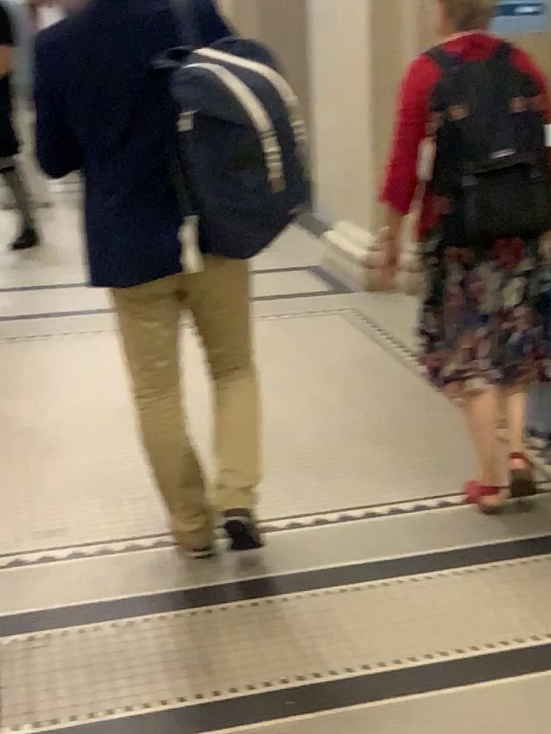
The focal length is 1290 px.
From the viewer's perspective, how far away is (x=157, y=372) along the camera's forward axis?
352cm

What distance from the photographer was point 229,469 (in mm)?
3556

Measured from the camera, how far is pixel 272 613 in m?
3.28

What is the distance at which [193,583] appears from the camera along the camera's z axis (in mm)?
3454

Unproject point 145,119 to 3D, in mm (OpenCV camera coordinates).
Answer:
(-313, -600, 3210)

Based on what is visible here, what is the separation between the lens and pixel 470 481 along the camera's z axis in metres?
3.96

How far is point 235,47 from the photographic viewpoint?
10.4 feet

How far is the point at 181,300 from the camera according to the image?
3463mm

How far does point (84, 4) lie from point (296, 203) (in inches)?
27.9

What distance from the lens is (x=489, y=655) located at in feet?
9.84

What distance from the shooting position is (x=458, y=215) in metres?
3.47

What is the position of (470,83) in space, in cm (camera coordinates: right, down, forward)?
(52, -76, 345)

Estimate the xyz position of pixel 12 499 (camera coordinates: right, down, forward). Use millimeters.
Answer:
(-817, 415, 4087)
